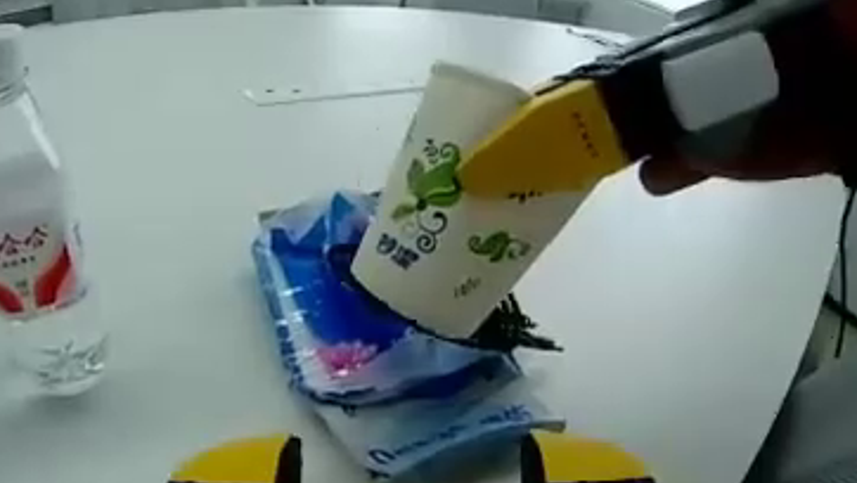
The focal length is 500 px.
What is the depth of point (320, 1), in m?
3.270
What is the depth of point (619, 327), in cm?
32.9
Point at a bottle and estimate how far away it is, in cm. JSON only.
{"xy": [10, 195], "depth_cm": 14.2}
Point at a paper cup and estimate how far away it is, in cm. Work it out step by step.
Position in the image: (441, 254)
Endpoints: (389, 174), (551, 240)
Apparent size = √((551 − 389)² + (240 − 174)²) = 175 px
Actual size ≈ 5.7 cm
Depth = focal length × actual size ÷ apparent size = 500 × 5.7 ÷ 175 = 16.3 cm
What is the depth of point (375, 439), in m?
0.209
